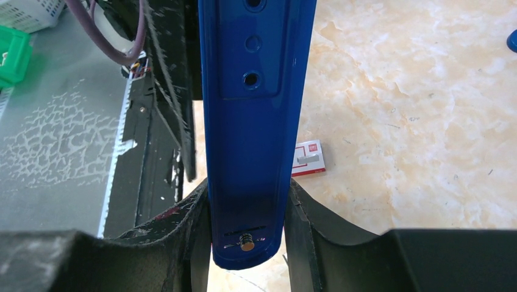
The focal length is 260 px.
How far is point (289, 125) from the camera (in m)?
0.098
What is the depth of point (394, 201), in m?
0.284
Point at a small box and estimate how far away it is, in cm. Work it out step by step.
Pixel: (307, 161)
Opposite edges: (303, 142), (308, 173)
Apparent size = sqrt((308 - 303)**2 + (173 - 142)**2) = 31 px
Actual size ~ 4.0 cm
Depth = focal length * actual size / apparent size = 260 * 4.0 / 31 = 33.5 cm
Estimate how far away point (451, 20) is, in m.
0.350
